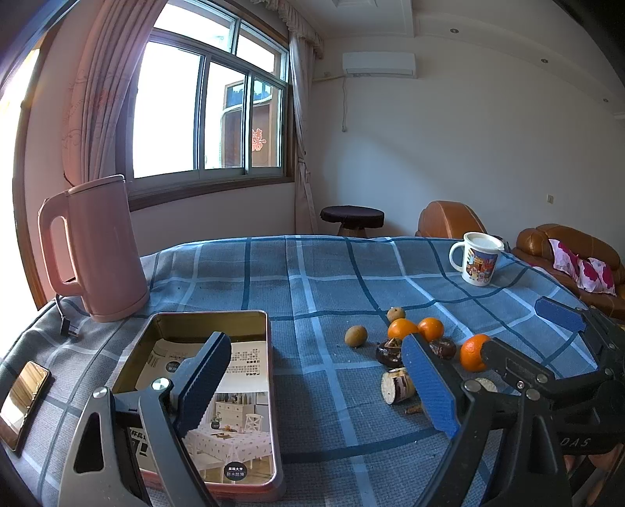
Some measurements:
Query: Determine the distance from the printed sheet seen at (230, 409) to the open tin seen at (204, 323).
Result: The direct distance between the printed sheet seen at (230, 409) and the open tin seen at (204, 323) works out to 11.6 cm.
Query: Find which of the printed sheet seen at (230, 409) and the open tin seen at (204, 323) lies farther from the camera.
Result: For the printed sheet seen at (230, 409) versus the open tin seen at (204, 323), the deeper object is the open tin.
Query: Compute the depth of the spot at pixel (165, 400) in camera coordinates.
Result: The estimated depth of the spot at pixel (165, 400) from the camera is 6.4 cm.
